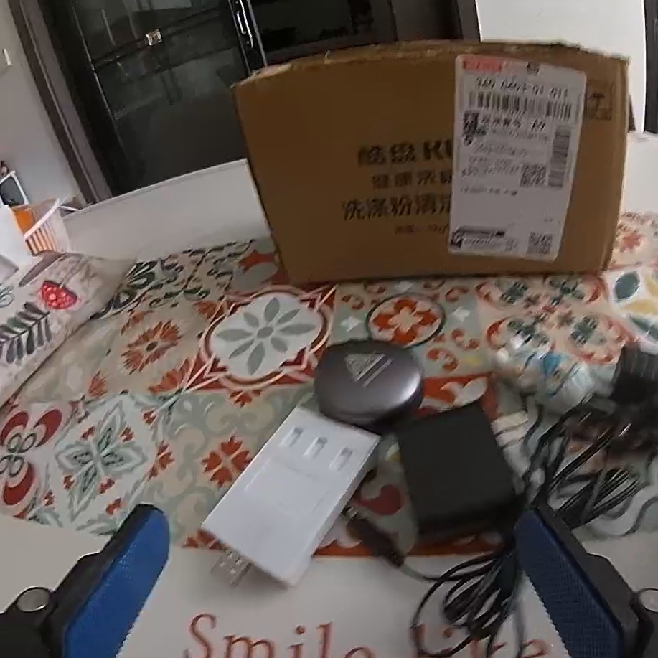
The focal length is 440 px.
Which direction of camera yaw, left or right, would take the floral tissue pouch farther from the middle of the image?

Right

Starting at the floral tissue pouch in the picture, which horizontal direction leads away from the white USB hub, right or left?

Left

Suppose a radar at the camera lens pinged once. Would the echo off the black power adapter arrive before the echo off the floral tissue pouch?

Yes

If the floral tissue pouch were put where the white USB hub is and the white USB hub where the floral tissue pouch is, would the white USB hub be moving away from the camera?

Yes

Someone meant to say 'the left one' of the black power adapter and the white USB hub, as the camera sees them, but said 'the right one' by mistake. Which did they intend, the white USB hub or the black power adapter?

The white USB hub

